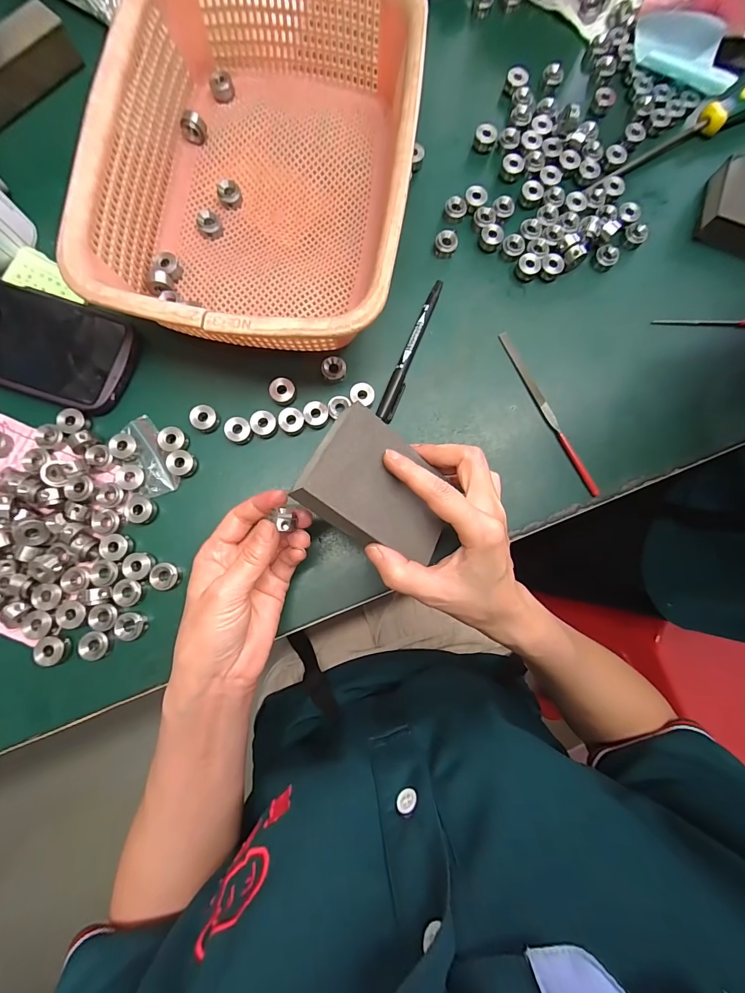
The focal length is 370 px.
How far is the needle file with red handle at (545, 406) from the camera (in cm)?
31.2
